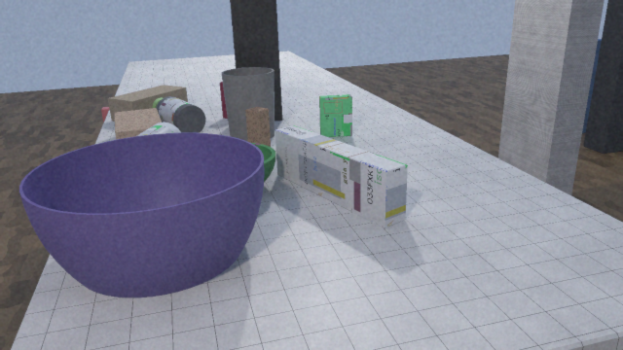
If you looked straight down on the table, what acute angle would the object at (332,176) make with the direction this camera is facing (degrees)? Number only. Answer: 36
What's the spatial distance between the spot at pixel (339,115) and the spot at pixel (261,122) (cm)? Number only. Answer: 12.5
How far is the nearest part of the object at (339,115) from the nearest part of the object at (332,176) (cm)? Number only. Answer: 13.6
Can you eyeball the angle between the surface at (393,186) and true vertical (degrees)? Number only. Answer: 0
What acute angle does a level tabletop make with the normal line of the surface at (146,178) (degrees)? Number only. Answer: 17
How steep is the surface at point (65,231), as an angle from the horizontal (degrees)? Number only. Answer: 84
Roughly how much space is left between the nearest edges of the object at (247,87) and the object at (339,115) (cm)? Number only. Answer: 6.6
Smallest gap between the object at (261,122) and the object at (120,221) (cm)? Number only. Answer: 17.2
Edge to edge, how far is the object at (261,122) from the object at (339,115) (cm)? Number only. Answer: 8.7
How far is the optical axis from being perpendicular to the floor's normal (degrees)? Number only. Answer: 21
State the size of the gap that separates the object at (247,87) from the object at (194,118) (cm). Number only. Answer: 4.2
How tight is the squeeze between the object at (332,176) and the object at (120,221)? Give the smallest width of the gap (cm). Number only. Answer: 8.5
